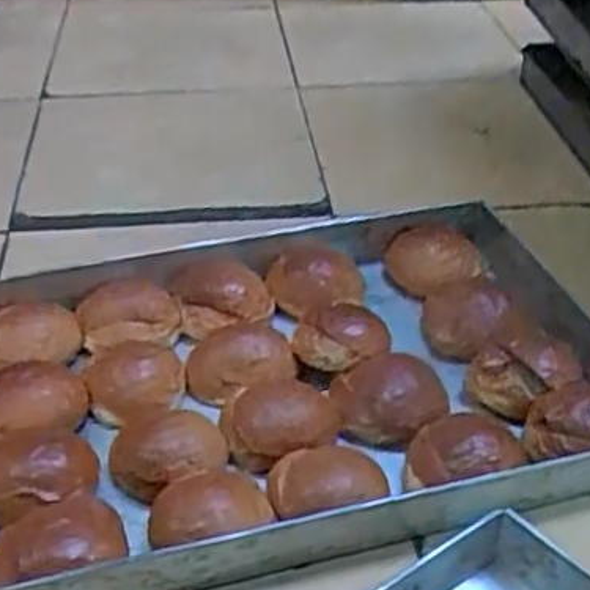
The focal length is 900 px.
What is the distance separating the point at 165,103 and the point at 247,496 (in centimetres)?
85.5

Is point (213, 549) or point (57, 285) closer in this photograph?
point (213, 549)

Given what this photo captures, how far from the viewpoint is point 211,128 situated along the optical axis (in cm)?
142.8

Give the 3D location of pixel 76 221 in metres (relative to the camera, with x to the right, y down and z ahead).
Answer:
(-0.277, -0.091, 1.156)

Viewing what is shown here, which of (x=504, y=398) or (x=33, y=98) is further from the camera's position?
(x=33, y=98)

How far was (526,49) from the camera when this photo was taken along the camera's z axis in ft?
4.625

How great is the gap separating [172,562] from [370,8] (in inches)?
52.18

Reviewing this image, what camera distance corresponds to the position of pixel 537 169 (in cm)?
124.5

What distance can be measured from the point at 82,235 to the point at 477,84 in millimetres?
677

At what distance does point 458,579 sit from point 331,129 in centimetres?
83.8

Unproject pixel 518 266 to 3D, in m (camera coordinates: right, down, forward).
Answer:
(0.232, -0.028, 0.945)

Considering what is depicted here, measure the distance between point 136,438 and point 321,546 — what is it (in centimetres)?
19.2

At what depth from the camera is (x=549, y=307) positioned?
34.84 inches

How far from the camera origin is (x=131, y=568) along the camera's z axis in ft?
2.123

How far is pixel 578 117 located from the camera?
1235 millimetres

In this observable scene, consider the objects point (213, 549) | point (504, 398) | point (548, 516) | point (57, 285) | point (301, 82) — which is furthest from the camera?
point (301, 82)

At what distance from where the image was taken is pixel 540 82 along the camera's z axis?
136.5 cm

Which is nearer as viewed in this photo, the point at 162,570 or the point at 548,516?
the point at 162,570

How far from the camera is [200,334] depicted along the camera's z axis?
37.13 inches

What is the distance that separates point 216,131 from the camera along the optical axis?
1.422m

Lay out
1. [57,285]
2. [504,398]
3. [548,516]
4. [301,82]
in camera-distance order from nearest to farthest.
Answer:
[548,516] < [504,398] < [57,285] < [301,82]

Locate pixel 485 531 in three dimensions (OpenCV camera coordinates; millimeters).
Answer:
(149, 185, 688)

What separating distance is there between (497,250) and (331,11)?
0.885 meters
